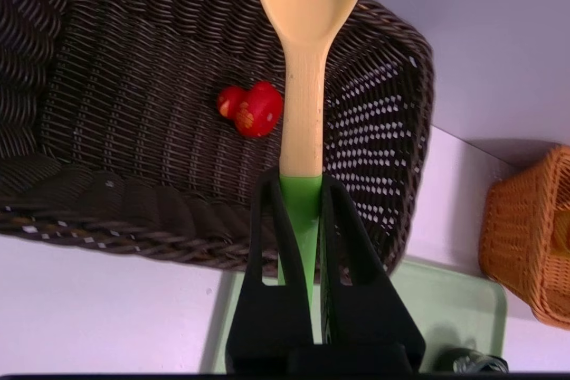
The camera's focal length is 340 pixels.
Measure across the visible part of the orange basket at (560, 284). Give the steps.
Real span ≈ 17.8 cm
Edge pixels: (544, 159), (544, 322)
Span in pixels = 322 − 159 = 163 px
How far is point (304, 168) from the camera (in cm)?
11.8
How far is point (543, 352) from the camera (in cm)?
50.7
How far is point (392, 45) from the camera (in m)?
0.26
